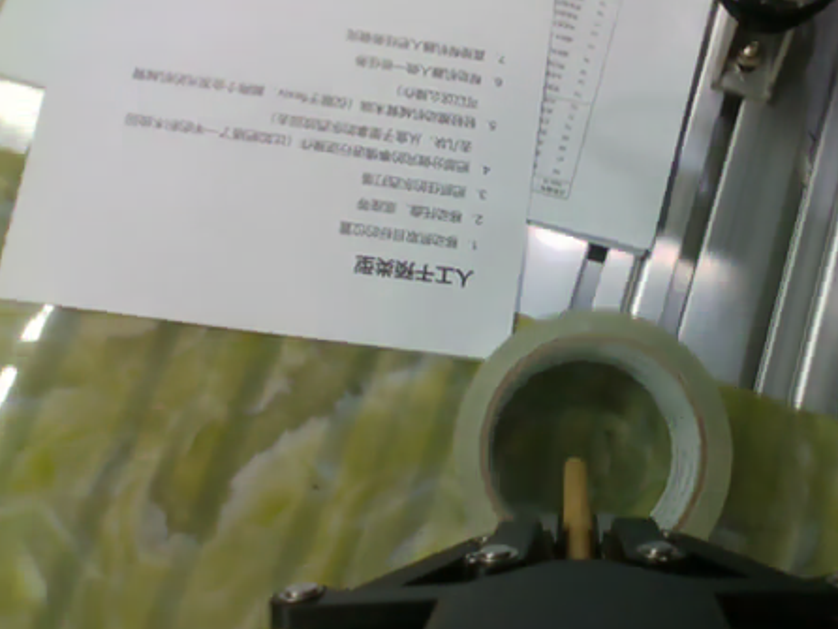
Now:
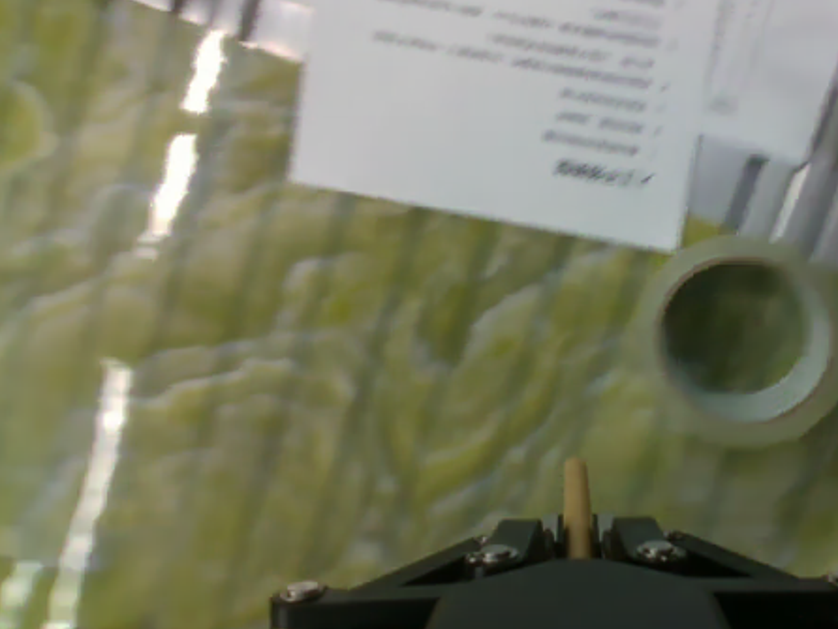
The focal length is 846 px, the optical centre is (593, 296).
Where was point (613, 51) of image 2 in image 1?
[424, 132]
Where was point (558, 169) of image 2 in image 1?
[358, 267]
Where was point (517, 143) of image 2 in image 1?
[303, 239]
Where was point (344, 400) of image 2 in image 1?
[32, 603]
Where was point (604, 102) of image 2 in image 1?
[412, 191]
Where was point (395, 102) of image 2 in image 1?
[144, 193]
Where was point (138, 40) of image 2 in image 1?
out of view
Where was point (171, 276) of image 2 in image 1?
out of view
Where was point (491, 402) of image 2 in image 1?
[257, 584]
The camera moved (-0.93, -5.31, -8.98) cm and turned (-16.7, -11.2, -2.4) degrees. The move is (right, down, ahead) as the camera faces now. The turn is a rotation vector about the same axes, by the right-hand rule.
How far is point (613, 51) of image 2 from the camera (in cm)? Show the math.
Match in image 1: (424, 132)
Lens distortion: small
Without the rotation = (424, 132) rotated by (16.7, 11.2, 2.4) degrees = (597, -146)
Shift in y = -146 - 51 = -197 px
Pixels from centre = -146 - 296 = -442 px
Depth = (focal length * move down - pixels from centre * move ahead) / shift = (846 * (-5.31) - (-442) * (-8.98)) / (-197) = (-4492.26 - 3969.16) / (-197) = -8461.42 / (-197) = 43.0 cm
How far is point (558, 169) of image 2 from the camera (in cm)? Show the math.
Match in image 1: (358, 267)
Lens distortion: small
Without the rotation = (358, 267) rotated by (16.7, 11.2, 2.4) degrees = (529, 8)
Shift in y = 8 - 169 = -161 px
Pixels from centre = 8 - 296 = -288 px
Depth = (focal length * move down - pixels from centre * move ahead) / shift = (846 * (-5.31) - (-288) * (-8.98)) / (-161) = (-4492.26 - 2586.24) / (-161) = -7078.5 / (-161) = 44.0 cm
